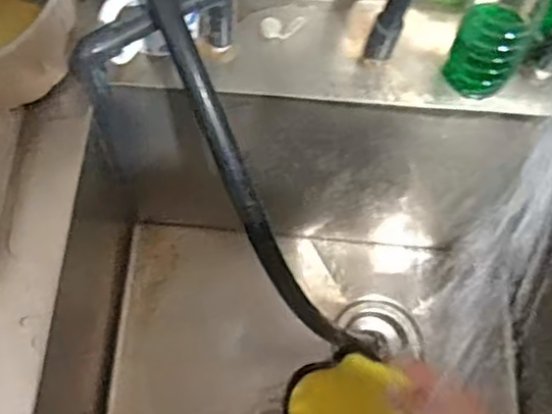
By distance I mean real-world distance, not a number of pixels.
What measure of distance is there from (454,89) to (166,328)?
47.0 centimetres

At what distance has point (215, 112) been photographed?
21.94 inches

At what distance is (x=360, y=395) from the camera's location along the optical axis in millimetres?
628

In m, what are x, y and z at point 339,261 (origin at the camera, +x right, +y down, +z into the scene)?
(0.080, 0.075, 0.942)

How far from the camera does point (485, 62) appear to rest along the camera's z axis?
607 millimetres

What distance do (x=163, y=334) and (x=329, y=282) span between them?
23.6 centimetres

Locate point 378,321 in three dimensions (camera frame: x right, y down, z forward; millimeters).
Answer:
(132, 156, 941)

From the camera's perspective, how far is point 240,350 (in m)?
0.890

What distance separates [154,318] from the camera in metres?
0.884

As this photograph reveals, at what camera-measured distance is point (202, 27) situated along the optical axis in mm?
635

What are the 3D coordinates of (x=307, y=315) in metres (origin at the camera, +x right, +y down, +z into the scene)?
(0.029, 0.115, 0.723)

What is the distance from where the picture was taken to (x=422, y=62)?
2.186 ft

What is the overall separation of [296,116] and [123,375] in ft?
1.365

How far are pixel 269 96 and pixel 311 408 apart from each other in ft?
1.064

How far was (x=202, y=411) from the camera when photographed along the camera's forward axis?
2.814ft

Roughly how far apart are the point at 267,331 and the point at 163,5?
498 millimetres

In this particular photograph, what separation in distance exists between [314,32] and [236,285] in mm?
387

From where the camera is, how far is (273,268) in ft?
2.200
